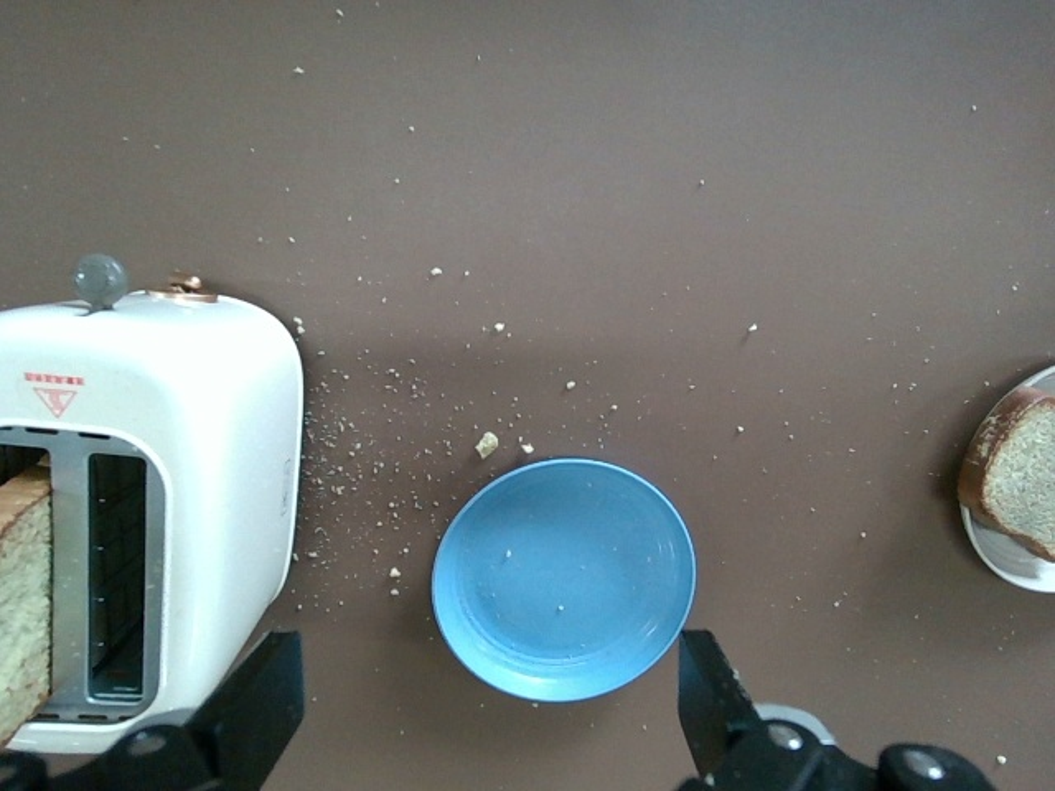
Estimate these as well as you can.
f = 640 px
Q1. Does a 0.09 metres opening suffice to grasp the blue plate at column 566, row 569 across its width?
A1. No.

